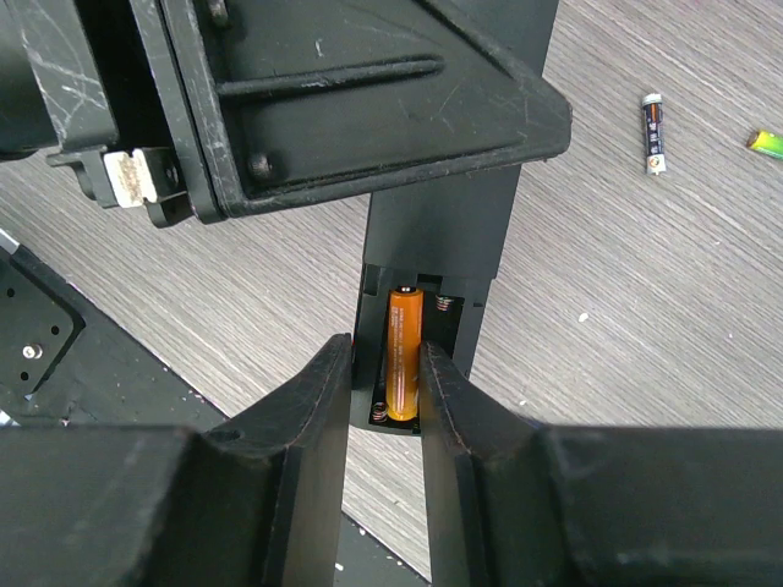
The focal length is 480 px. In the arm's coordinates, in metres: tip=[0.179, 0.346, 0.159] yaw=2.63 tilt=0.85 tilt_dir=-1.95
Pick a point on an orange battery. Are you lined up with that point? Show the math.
Orange battery: pixel (405, 349)
Spot straight below the gripper: (384, 350)
Error right in the image ≈ 0.008 m
Error up in the image ≈ 0.002 m
Image right, in the arm's axes = (cos(yaw), sin(yaw)) = (cos(2.63), sin(2.63)) = (-0.872, 0.490)
Image up, in the arm's axes = (-sin(yaw), cos(yaw)) = (-0.490, -0.872)
Move = error right × image right + error up × image up = 0.008 × (-0.872, 0.490) + 0.002 × (-0.490, -0.872) = (-0.008, 0.002) m
Target = tip + move = (0.179, 0.346) + (-0.008, 0.002) = (0.171, 0.348) m
Length of the move = √((-0.008)² + 0.002²) = 0.008 m
Lined up (within 0.02 m)? 0.008 < 0.02, so yes
